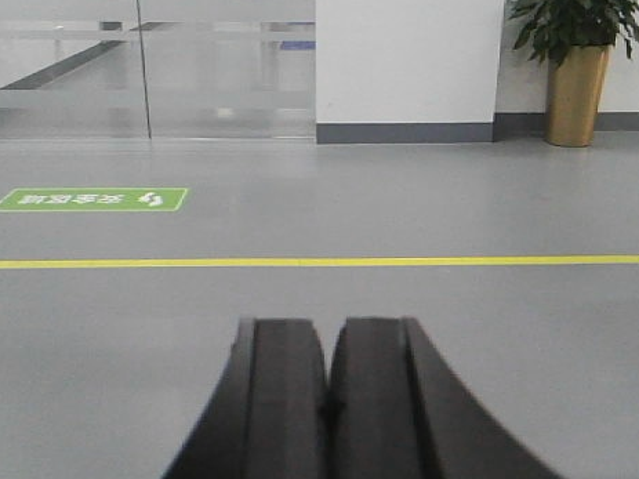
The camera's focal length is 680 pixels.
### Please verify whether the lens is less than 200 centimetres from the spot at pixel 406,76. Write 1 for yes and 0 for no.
0

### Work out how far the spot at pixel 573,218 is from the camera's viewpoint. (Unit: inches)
Seen from the camera, the spot at pixel 573,218 lies at a depth of 103.7 inches.

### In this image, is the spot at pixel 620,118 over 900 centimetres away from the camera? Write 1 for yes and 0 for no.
0

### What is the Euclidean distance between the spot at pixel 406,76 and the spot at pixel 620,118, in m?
The spot at pixel 620,118 lies at a distance from the spot at pixel 406,76 of about 1.292 metres.

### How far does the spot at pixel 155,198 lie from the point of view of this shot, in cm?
The camera is separated from the spot at pixel 155,198 by 286.0 centimetres.

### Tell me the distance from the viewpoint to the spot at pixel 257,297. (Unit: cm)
The spot at pixel 257,297 has a depth from the camera of 207.7 centimetres.

